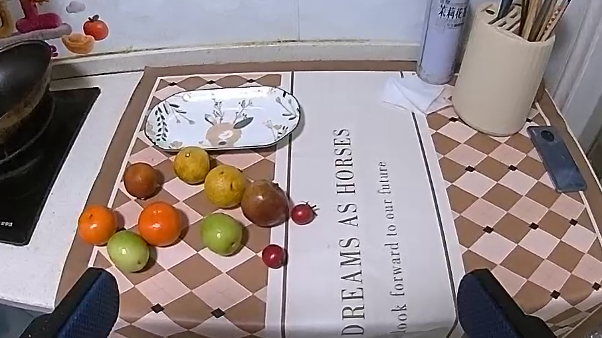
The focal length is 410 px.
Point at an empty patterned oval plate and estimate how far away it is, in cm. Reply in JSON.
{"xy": [222, 117], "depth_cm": 75.0}
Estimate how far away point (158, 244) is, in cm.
56.2
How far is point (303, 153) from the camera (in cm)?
69.0
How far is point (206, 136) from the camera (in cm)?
72.1
